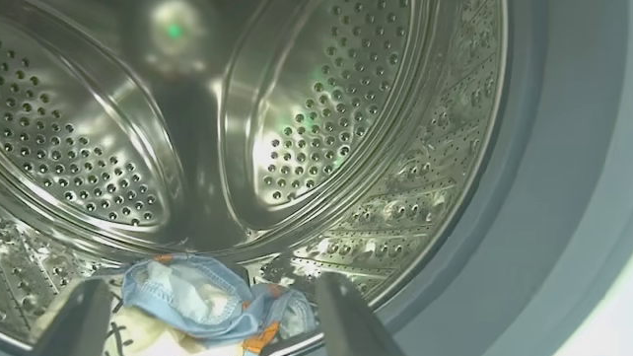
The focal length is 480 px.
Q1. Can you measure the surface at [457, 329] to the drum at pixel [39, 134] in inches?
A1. In the real scene, the surface at [457, 329] and the drum at pixel [39, 134] are separated by 17.6 in, point to point.

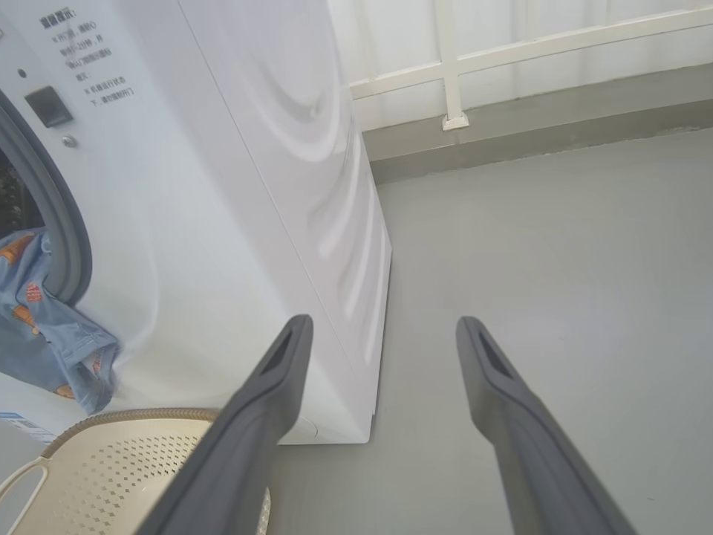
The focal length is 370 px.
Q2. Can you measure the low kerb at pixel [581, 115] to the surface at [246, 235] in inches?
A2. In the real scene, the low kerb at pixel [581, 115] and the surface at [246, 235] are separated by 40.7 in, point to point.

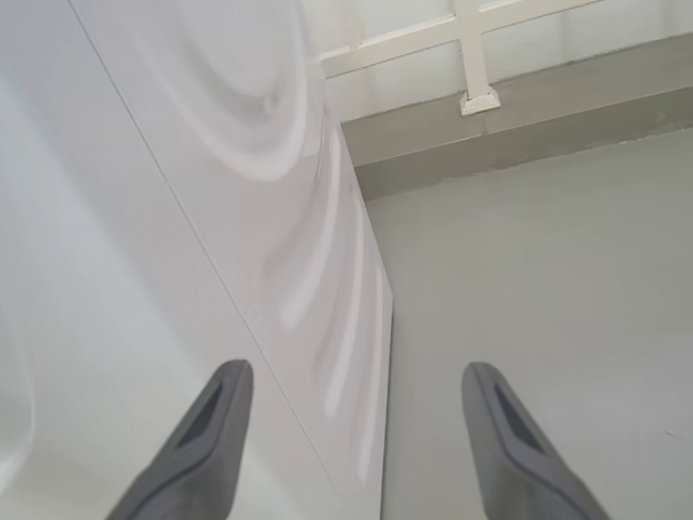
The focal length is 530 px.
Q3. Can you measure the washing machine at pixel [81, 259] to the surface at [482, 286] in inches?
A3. In the real scene, the washing machine at pixel [81, 259] and the surface at [482, 286] are separated by 24.7 in, point to point.

